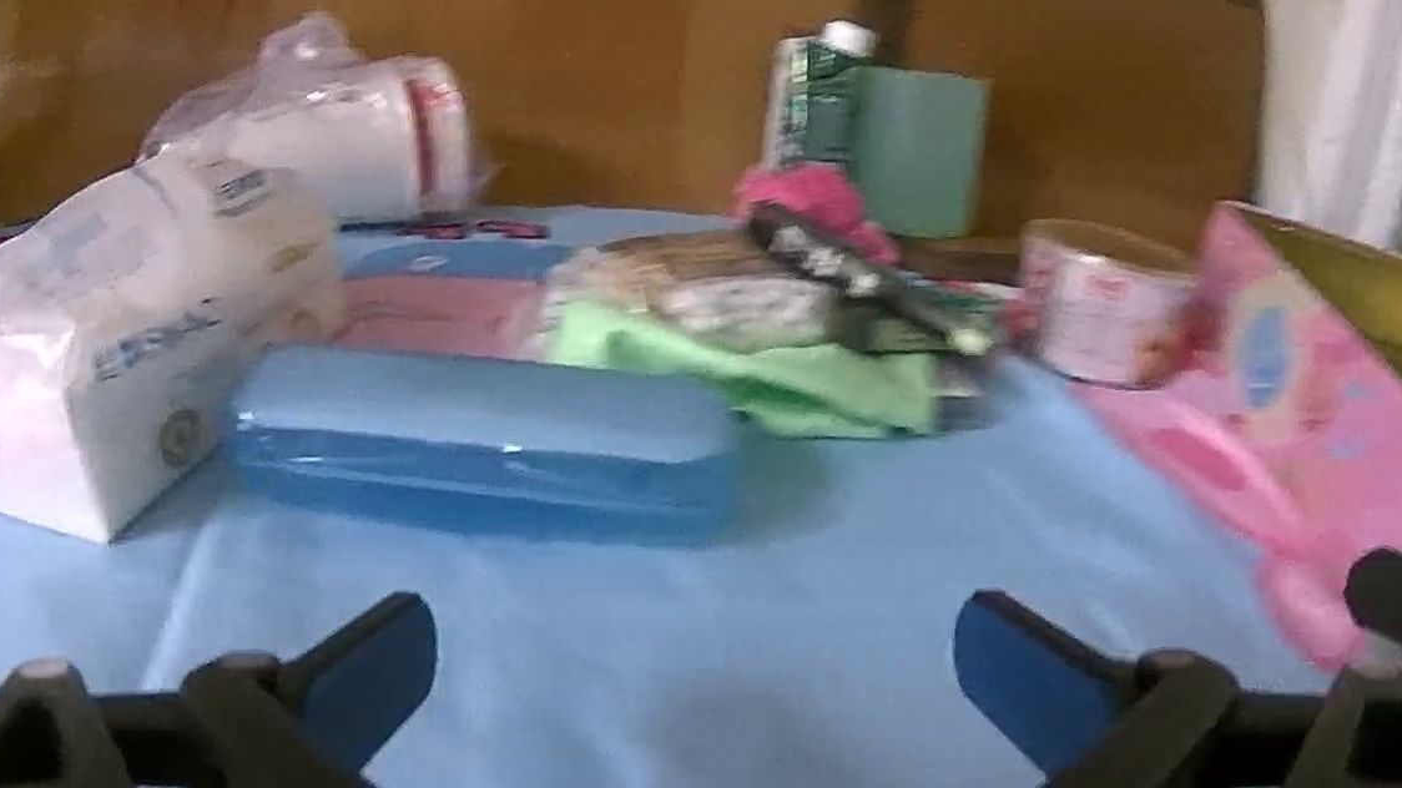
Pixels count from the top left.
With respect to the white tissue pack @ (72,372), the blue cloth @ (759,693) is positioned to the right in the frame.
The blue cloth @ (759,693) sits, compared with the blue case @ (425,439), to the right in the photo.
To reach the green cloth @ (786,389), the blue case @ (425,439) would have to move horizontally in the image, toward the right.
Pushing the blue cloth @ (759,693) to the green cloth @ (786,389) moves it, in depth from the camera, farther
